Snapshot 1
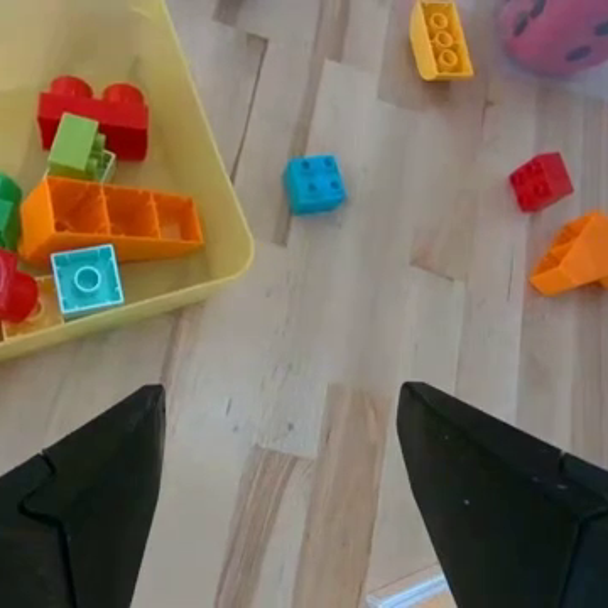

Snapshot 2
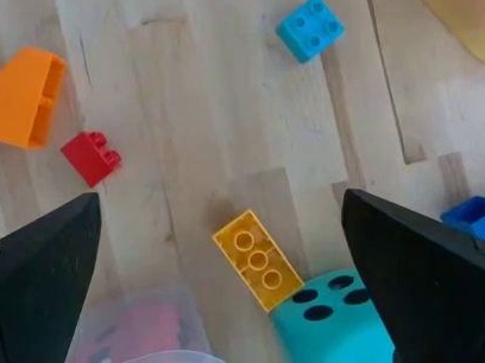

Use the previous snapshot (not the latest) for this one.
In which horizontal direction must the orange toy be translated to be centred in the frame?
left
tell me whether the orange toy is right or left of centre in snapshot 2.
left
